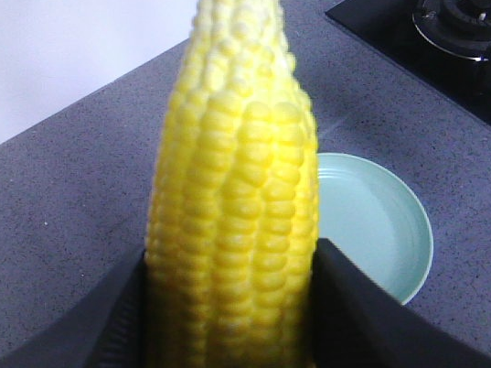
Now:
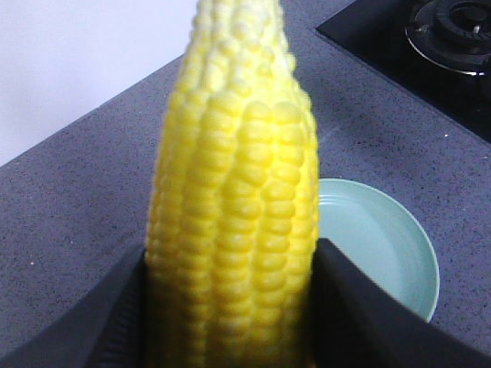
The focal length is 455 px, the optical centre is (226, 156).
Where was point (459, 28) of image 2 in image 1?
[465, 15]
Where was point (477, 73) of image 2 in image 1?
[482, 59]
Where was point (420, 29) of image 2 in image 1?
[427, 16]
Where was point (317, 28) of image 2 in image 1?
[327, 13]
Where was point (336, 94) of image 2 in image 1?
[342, 76]
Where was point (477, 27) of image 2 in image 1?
[483, 15]
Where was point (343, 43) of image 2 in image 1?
[351, 27]
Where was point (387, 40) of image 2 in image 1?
[394, 26]
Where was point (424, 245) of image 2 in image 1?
[420, 217]
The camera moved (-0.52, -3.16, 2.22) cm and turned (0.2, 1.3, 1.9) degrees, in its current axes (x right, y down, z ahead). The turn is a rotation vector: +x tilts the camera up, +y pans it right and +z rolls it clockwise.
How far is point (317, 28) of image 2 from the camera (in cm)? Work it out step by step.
In image 1: (327, 13)
Lens distortion: small
Corrected for the turn = (327, 13) rotated by (-0.2, -1.3, -1.9) degrees = (311, 12)
Parallax in y = 12 − 28 = -16 px
Pixels from centre = 12 − 156 = -144 px
Depth = (focal length × move down − pixels from centre × move ahead) / parallax = (455 × (-3.16) − (-144) × 2.22) / (-16) = (-1437.8 − (-319.68)) / (-16) = -1118.12 / (-16) = 69.9 cm
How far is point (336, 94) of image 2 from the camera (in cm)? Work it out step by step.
In image 1: (342, 76)
Lens distortion: small
Corrected for the turn = (342, 76) rotated by (-0.2, -1.3, -1.9) degrees = (328, 74)
Parallax in y = 74 − 94 = -20 px
Pixels from centre = 74 − 156 = -82 px
Depth = (focal length × move down − pixels from centre × move ahead) / parallax = (455 × (-3.16) − (-82) × 2.22) / (-20) = (-1437.8 − (-182.04)) / (-20) = -1255.76 / (-20) = 62.8 cm
